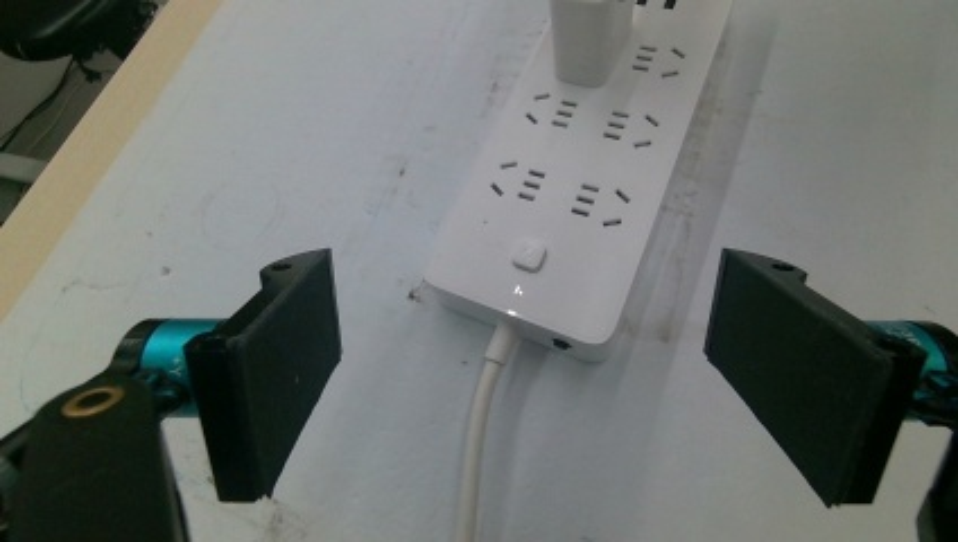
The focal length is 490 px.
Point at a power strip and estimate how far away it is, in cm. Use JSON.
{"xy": [547, 226], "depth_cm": 21.2}
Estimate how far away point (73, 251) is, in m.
0.305
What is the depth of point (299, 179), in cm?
28.9
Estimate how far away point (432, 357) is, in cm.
23.0
